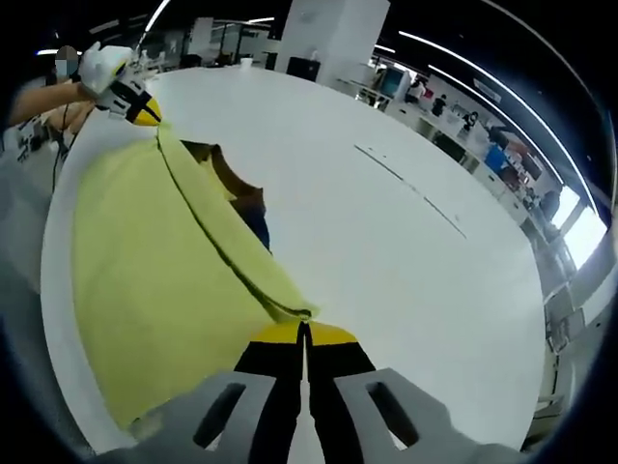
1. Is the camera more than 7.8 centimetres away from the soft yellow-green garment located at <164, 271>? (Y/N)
Y
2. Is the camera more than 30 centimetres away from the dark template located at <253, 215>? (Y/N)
N
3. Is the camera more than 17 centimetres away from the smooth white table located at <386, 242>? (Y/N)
Y
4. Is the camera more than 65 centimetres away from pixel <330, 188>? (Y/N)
N
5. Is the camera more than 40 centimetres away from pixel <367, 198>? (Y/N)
N
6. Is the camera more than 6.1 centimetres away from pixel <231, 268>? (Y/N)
Y
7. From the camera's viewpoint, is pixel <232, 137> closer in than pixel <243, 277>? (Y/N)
N
